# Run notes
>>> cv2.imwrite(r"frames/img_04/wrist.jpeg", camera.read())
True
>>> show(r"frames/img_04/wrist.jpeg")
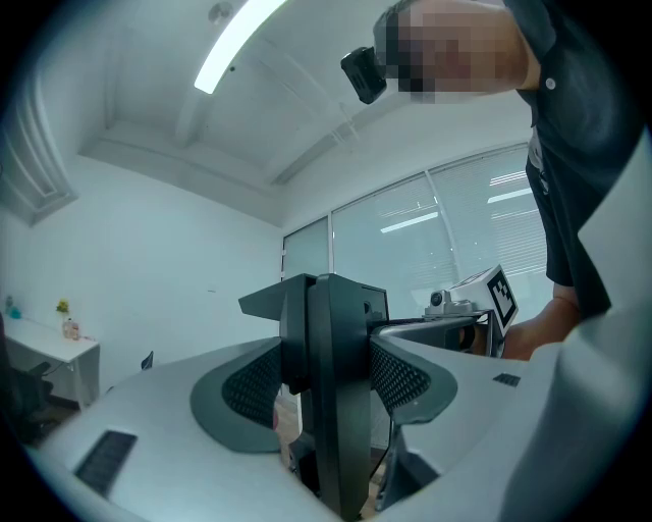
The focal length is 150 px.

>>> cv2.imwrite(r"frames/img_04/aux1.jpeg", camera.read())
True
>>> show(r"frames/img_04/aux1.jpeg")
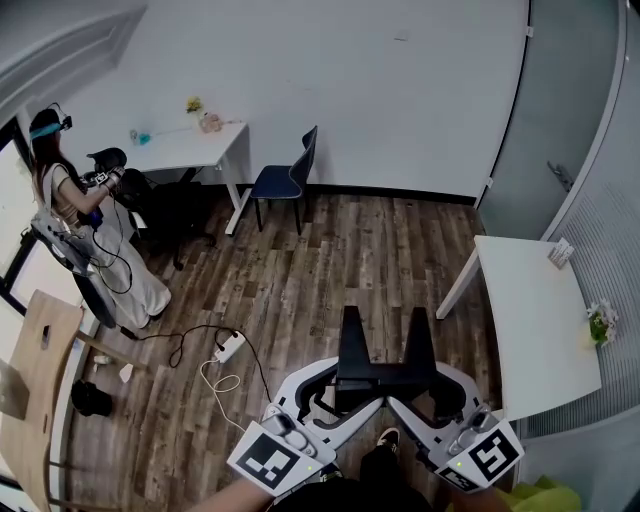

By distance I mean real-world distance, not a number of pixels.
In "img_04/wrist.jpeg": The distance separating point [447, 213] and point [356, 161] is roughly 1.28 m.
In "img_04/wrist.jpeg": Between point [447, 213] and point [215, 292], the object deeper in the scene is point [215, 292].
